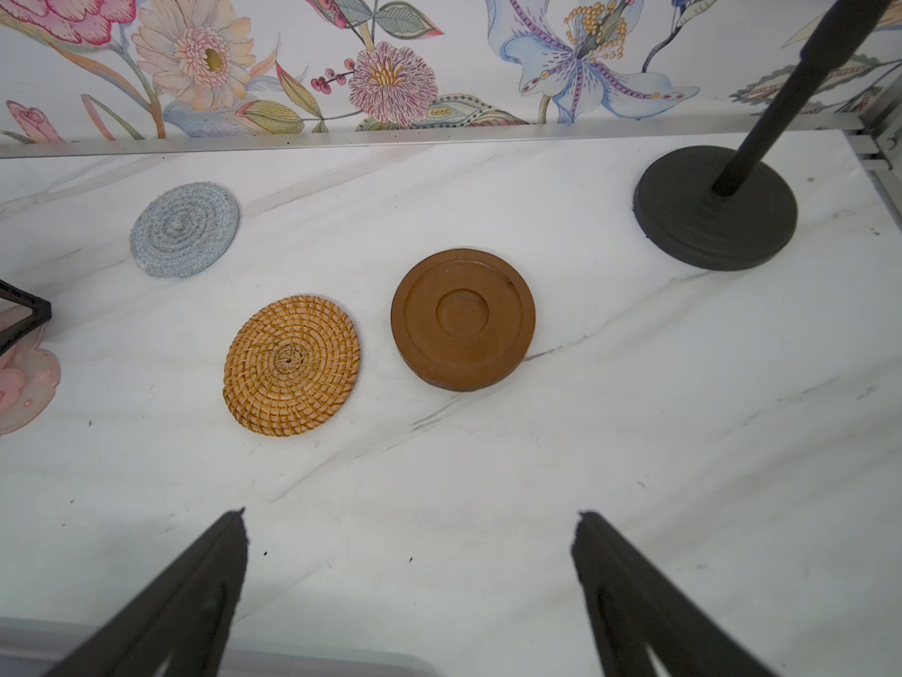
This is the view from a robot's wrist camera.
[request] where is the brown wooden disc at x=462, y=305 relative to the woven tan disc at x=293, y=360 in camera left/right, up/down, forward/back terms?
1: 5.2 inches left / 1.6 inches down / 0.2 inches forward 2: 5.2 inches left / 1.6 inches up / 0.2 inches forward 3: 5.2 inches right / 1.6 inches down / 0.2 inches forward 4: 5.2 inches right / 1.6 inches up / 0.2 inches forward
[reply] 4
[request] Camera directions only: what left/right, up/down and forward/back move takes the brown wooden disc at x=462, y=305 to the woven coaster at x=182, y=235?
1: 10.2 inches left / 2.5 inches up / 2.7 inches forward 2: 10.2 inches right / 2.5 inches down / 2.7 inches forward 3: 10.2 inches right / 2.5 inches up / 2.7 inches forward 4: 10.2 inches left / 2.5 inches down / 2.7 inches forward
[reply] 1
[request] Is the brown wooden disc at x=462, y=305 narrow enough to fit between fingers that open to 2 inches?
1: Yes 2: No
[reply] 2
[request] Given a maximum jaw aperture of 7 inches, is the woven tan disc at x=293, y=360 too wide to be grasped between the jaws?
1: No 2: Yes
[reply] 1
